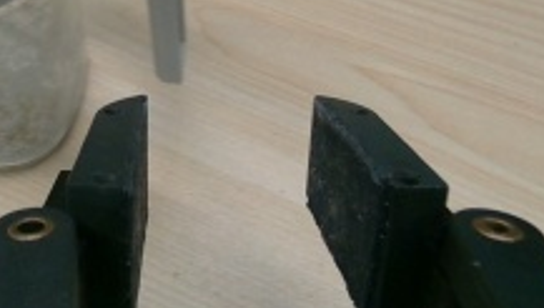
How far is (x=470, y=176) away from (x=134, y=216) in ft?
0.512

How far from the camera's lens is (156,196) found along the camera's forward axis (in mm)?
176

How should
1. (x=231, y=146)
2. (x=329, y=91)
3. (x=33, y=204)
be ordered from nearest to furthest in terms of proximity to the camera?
(x=33, y=204), (x=231, y=146), (x=329, y=91)

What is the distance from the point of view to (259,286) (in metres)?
0.166

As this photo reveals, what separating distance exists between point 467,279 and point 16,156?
0.146 meters

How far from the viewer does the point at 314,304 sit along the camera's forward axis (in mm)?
166

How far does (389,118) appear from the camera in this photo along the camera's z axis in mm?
212

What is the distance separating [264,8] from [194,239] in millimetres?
114

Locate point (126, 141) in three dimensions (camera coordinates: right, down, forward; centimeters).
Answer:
(-2.3, -0.2, 8.2)

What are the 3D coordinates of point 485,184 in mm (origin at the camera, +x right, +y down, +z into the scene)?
(72, 10, 203)

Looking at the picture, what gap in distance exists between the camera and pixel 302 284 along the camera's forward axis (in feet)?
0.555

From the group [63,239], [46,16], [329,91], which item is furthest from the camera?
[329,91]

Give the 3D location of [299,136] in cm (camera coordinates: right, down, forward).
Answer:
(0.9, -0.7, 20.0)

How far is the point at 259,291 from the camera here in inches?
6.50

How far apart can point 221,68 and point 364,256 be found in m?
0.142

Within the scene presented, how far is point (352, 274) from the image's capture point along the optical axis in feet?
0.287

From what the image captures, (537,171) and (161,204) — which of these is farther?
(537,171)

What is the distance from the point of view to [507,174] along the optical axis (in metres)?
0.207

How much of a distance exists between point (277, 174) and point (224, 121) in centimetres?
2.8

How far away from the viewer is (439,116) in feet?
0.710

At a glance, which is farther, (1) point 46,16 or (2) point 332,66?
(2) point 332,66

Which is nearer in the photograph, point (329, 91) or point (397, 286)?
point (397, 286)

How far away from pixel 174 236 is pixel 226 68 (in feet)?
0.244
